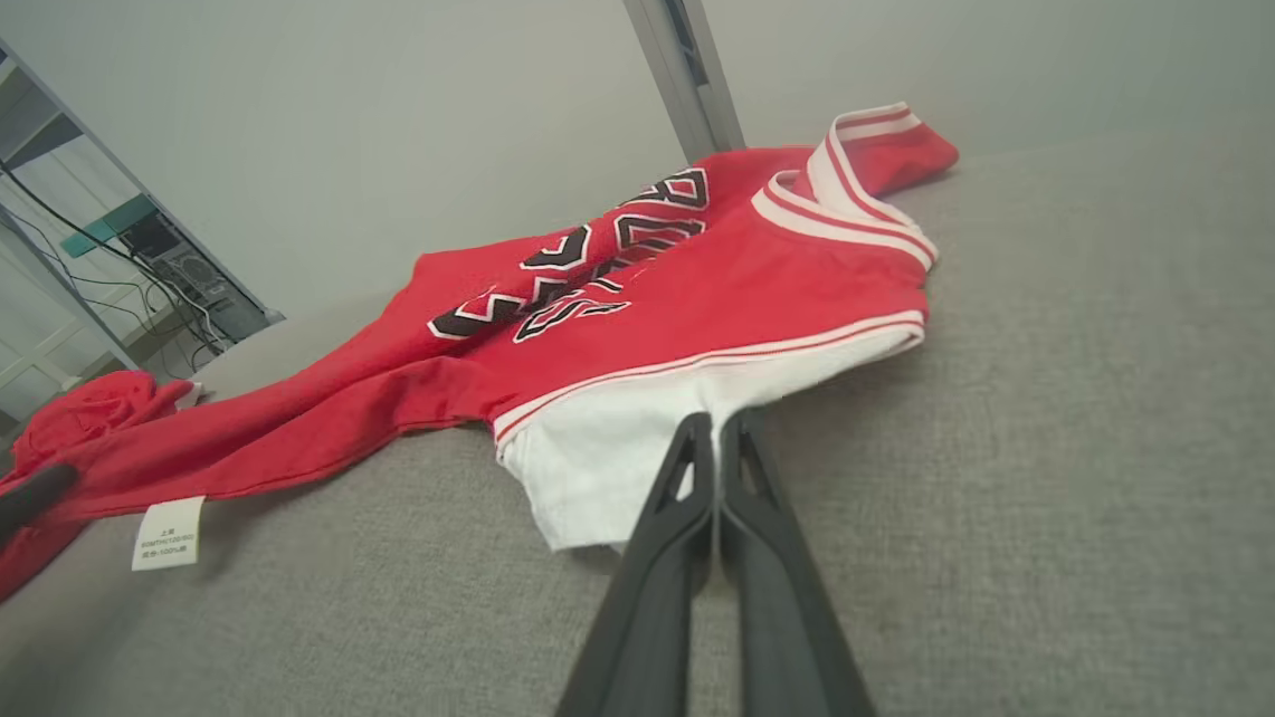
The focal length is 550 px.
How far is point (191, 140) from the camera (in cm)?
80.7
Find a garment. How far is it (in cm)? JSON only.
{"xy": [733, 287], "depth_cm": 22.6}
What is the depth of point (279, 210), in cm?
86.6
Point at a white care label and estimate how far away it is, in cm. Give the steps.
Pixel: (167, 542)
Opposite edges: (163, 568), (171, 501)
Span in the image = √((171 − 163)² + (568 − 501)²) = 67 px
True span ≈ 2.9 cm
Depth = focal length × true span ÷ span in the image = 550 × 2.9 ÷ 67 = 23.8 cm
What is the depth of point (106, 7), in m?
0.670
